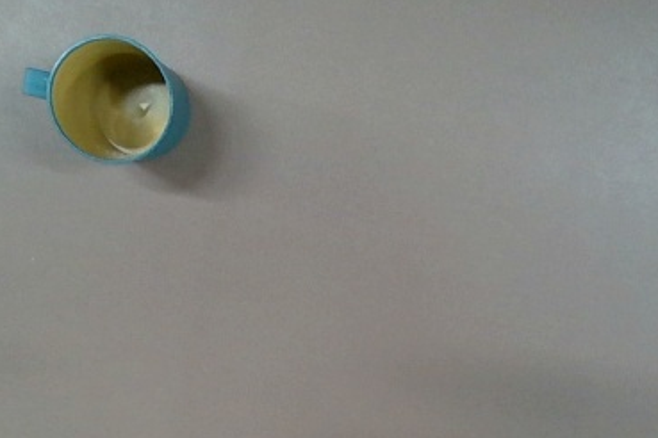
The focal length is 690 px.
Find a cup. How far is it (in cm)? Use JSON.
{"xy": [118, 102], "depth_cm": 53.8}
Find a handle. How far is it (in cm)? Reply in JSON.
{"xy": [34, 79], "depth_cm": 47.3}
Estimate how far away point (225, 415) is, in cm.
59.2
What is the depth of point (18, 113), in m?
0.542
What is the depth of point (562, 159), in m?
0.535
